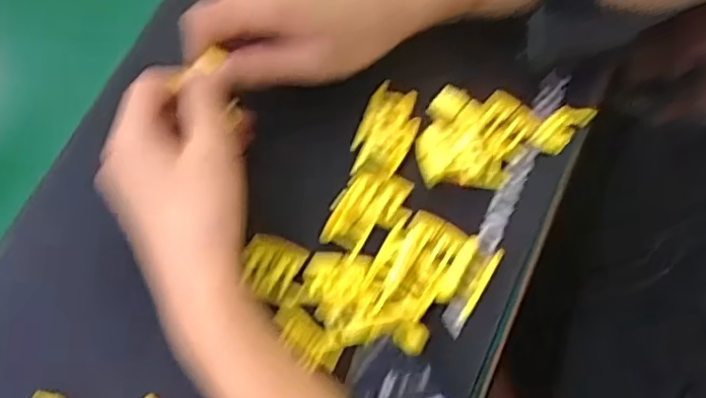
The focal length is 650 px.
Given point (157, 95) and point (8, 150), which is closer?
point (157, 95)

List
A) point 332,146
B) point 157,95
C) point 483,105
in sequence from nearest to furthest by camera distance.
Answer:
point 157,95 < point 483,105 < point 332,146

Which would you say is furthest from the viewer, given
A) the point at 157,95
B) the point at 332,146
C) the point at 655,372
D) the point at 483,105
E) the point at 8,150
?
the point at 8,150

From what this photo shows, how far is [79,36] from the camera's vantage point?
1.325 metres

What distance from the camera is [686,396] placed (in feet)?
1.558

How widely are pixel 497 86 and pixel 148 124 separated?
0.227m

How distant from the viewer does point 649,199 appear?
1.620 feet

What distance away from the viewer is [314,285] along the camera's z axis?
386mm

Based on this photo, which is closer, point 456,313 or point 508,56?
point 456,313

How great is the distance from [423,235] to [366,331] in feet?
0.225

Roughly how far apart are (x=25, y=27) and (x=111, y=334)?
1.047 meters

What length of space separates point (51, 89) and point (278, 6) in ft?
3.805

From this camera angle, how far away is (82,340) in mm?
390

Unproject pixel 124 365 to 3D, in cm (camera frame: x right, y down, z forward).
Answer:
(-13.8, 10.0, 39.3)

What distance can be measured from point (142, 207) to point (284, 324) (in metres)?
0.106

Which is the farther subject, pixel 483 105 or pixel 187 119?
pixel 483 105

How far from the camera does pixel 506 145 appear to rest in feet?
1.385

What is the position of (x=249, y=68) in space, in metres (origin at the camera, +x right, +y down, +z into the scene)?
(-0.062, -0.077, 0.384)

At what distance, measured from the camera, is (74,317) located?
15.33 inches

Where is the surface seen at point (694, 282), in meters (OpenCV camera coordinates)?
(0.261, 0.064, 0.497)

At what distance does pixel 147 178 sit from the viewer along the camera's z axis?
347 mm

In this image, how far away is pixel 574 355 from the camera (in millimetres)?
544

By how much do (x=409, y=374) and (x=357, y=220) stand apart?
0.112m
